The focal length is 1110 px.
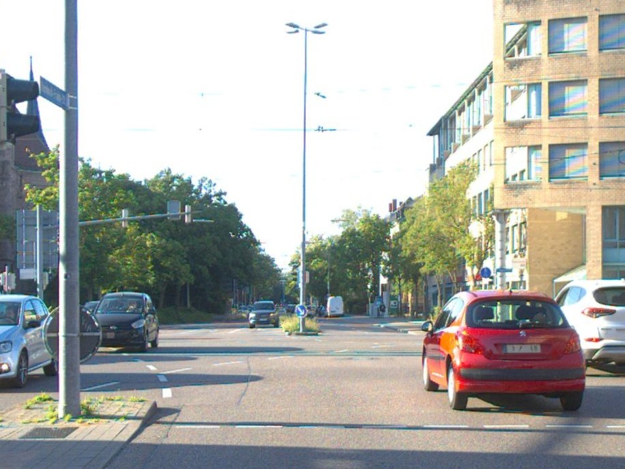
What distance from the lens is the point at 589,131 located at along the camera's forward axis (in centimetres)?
6451

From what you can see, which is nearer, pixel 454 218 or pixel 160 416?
pixel 160 416

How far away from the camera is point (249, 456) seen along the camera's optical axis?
10108mm

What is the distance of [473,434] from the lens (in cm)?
1166

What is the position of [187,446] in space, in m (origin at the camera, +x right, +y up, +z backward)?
(-1.24, -2.00, -10.93)

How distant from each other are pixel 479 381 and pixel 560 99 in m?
54.7

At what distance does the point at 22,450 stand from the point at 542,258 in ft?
222

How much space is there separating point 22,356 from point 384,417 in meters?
7.52

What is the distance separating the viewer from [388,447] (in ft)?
35.1

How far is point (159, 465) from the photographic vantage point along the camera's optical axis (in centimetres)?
963

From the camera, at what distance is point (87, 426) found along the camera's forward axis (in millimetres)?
12321

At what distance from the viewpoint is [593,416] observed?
13394mm

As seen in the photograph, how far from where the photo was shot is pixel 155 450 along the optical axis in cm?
1051

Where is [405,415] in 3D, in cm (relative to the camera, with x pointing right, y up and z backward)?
(114, -209, -1339)

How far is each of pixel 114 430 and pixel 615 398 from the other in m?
7.25

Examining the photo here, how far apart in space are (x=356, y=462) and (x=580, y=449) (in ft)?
7.70

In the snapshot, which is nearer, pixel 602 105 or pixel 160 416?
pixel 160 416

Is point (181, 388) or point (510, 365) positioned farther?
point (181, 388)

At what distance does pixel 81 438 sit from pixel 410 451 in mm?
3446

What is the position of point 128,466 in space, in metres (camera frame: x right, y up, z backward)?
(-1.61, -1.93, -9.59)

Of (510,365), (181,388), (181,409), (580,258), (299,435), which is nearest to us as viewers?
(299,435)

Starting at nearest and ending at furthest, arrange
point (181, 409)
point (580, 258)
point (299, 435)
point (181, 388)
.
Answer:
point (299, 435), point (181, 409), point (181, 388), point (580, 258)

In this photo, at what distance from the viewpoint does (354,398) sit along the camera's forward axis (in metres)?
15.5
